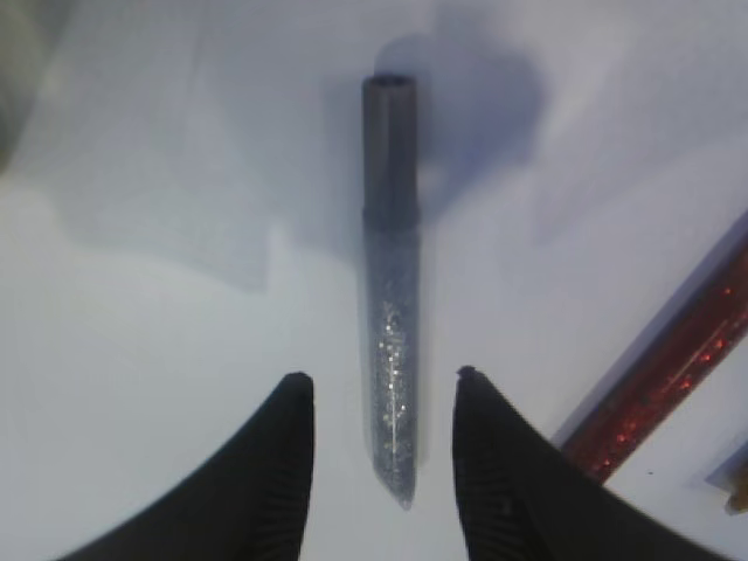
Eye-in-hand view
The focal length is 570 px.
Measured at the fingertips, my distance to the grey cap at pixel (390,152) is 58 millimeters.
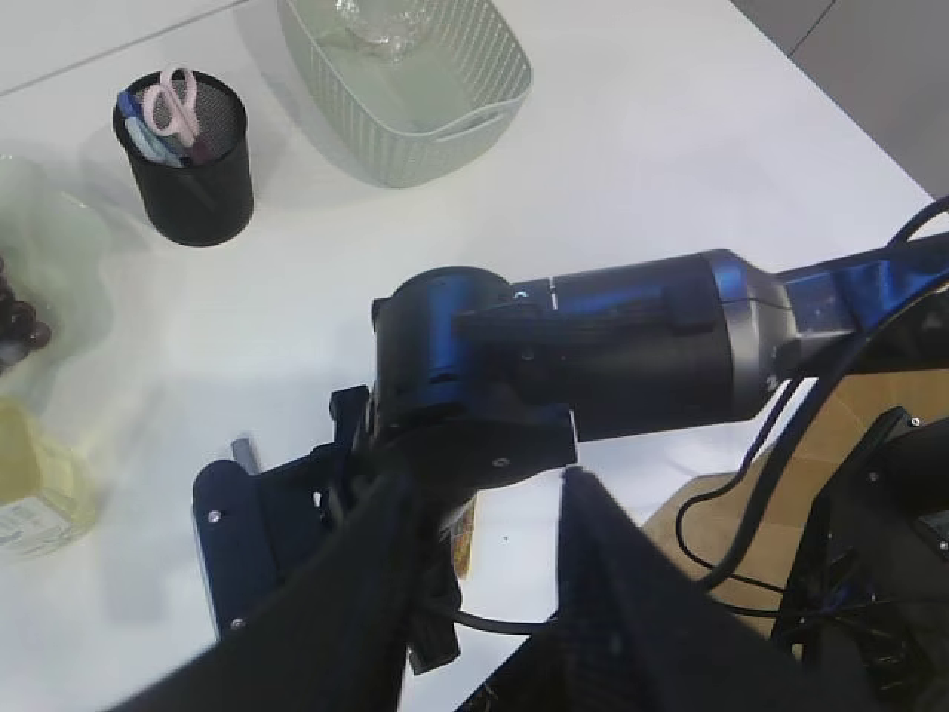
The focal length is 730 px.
Measured at the fingertips, my distance to the black pen holder at pixel (187,171) is 429 millimeters.
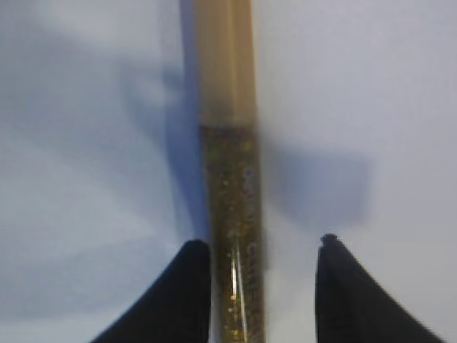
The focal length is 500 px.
Measured at the fingertips, my distance to the gold glitter glue at pixel (232,222) is 15 millimeters.
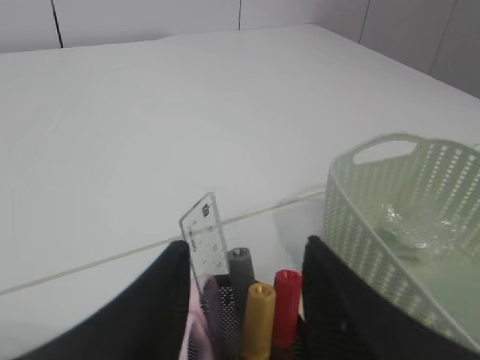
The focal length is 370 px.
Measured at the fingertips, my distance to the pink scissors handle at pixel (196,330) is 60 millimeters.
